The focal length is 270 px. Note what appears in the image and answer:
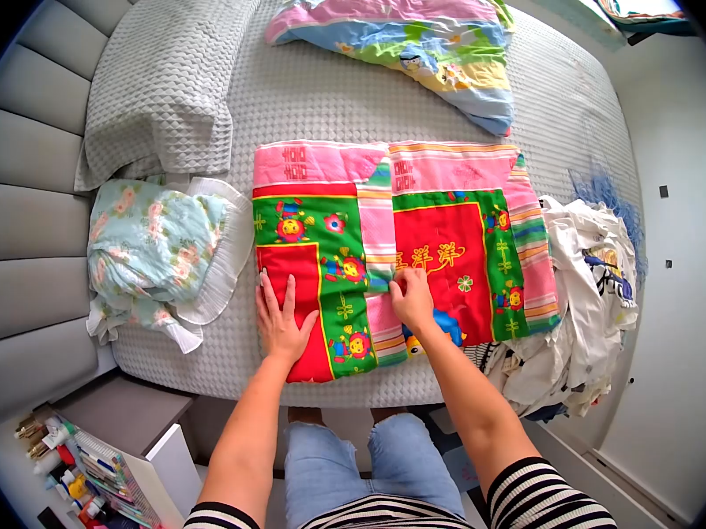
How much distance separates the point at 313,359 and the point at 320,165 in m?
0.37

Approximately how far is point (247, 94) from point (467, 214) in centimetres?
61.2

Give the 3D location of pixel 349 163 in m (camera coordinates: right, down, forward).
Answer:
(-0.007, -0.200, 0.515)

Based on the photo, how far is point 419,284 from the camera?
513 mm

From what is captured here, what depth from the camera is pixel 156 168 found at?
0.52 m

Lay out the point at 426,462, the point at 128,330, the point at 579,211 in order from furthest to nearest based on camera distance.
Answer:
the point at 128,330
the point at 579,211
the point at 426,462

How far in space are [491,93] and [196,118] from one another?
683 millimetres

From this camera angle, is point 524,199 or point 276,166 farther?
point 524,199

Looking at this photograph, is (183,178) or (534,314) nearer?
(534,314)

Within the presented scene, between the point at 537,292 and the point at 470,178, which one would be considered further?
the point at 470,178

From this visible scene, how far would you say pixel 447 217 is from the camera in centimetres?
56.8

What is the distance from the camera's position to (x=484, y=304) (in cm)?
55.9

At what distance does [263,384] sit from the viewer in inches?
15.49

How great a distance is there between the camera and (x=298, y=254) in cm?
50.5

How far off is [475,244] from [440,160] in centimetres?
20.8

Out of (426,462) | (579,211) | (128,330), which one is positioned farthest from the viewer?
(128,330)

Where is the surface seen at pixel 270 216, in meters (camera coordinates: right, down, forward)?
(-0.155, -0.091, 0.491)

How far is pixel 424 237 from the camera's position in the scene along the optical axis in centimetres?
56.5

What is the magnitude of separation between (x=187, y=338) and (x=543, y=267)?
784 mm

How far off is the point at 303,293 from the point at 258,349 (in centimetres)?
20.5

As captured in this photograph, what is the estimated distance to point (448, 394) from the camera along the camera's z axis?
354 mm

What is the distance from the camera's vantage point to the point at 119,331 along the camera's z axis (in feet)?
1.82

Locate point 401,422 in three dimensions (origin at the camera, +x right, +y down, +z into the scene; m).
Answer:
(0.124, 0.402, 0.603)
